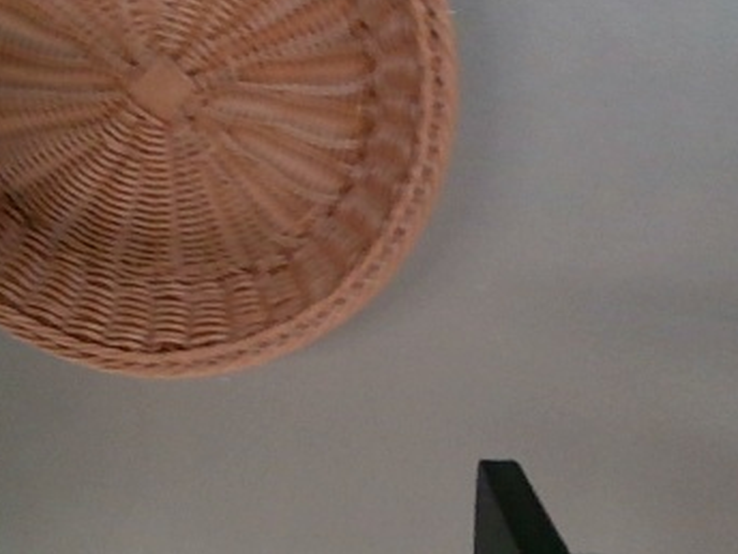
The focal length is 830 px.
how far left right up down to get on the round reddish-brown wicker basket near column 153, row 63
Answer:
Left by 6.3 cm; up by 7.9 cm
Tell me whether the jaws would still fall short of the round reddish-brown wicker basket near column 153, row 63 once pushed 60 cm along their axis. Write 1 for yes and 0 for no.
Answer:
0
